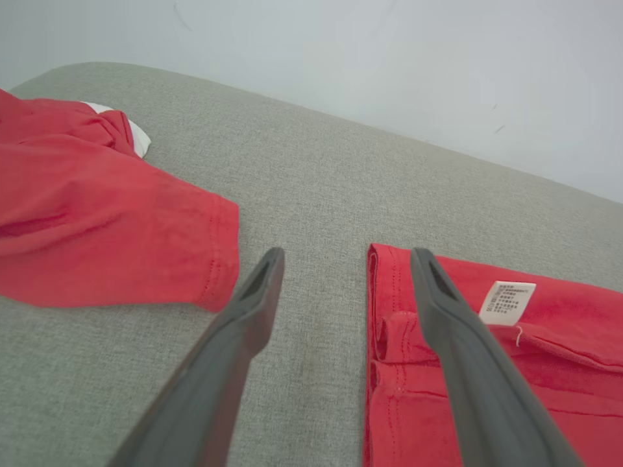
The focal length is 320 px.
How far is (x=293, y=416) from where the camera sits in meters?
0.165

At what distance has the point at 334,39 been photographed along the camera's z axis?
48.1 cm

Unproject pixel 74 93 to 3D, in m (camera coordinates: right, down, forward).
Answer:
(-0.233, -0.138, 0.322)

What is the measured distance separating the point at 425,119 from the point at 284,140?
1.133 ft

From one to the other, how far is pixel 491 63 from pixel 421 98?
0.396 ft

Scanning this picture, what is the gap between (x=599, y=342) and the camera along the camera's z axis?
0.671 feet

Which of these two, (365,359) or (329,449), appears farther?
(365,359)

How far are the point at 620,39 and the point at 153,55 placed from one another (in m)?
0.750

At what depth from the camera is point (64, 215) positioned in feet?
0.550

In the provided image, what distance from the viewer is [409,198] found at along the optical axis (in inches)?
11.47

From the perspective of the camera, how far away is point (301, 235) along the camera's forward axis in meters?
0.234

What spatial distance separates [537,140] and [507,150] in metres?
0.055

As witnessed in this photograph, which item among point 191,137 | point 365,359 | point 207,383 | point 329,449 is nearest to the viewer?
point 207,383

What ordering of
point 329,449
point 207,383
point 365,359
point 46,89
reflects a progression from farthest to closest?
point 46,89 → point 365,359 → point 329,449 → point 207,383

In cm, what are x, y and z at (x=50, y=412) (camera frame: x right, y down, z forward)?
(-11.7, 8.1, 15.0)

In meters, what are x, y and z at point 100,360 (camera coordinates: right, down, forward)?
(-0.104, 0.063, 0.166)

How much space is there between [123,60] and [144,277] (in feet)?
1.779

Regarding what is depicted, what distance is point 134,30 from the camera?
0.509 metres

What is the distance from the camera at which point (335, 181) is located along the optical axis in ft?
0.938

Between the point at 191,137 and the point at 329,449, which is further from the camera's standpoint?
the point at 191,137

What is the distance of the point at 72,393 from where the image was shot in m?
0.156

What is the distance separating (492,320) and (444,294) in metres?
0.123
